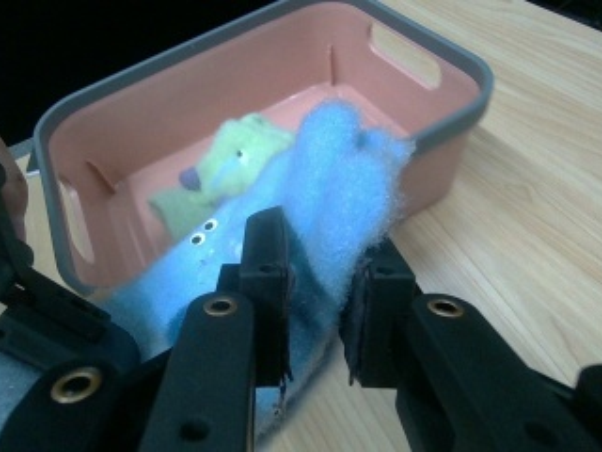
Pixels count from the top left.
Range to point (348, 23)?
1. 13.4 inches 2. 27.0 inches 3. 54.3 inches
1
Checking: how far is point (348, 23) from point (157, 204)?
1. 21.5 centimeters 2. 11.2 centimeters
1
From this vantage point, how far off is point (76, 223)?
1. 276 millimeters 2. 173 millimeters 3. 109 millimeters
1
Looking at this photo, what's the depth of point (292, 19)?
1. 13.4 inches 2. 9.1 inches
1
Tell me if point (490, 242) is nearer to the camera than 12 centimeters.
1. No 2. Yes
1
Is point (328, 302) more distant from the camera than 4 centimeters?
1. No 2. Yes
2
